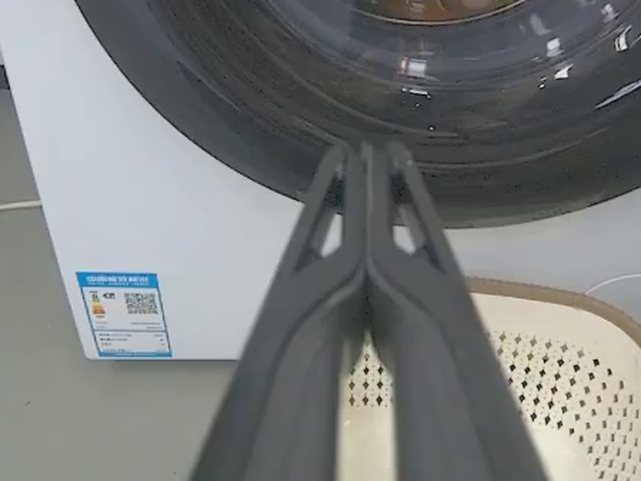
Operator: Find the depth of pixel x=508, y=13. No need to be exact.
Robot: That's 474 millimetres.
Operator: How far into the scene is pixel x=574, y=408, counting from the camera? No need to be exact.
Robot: Roughly 618 millimetres.
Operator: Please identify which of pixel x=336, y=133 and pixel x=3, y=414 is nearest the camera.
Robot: Pixel x=336, y=133 is nearer.
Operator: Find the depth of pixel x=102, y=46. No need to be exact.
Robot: That's 471 millimetres.
